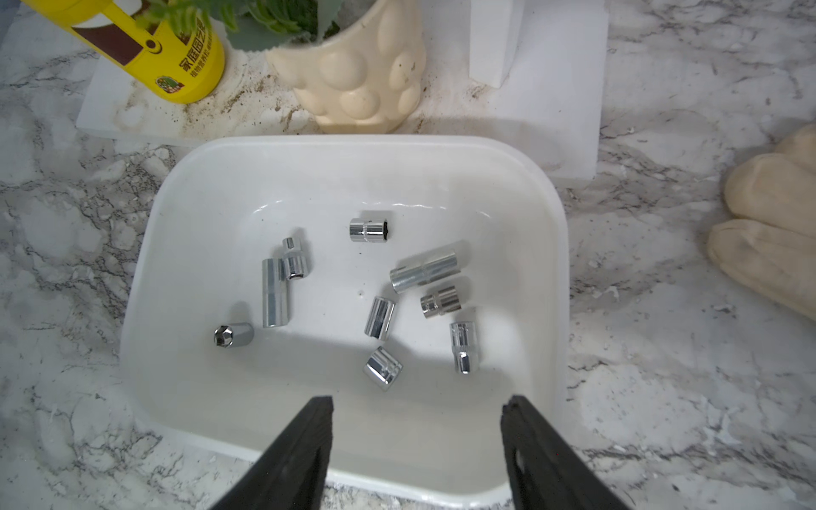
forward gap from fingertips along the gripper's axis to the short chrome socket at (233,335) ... 9.8 cm
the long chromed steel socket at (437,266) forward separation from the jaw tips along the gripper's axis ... 11.6 cm
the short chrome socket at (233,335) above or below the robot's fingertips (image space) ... above
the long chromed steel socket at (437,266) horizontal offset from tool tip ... 1.9 cm right
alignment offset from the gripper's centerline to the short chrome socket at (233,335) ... 12.9 cm left; 5.5 cm down
